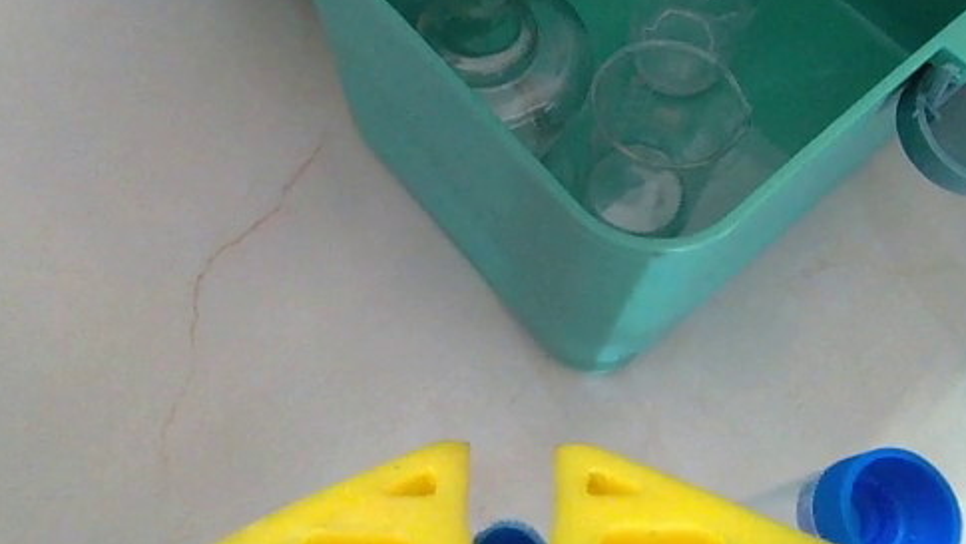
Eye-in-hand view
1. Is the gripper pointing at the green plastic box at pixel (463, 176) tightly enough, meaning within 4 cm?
yes
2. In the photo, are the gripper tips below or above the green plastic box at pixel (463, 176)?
In the photo, the gripper tips are below the green plastic box at pixel (463, 176).
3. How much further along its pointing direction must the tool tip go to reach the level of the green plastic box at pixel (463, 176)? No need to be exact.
13 cm or so.
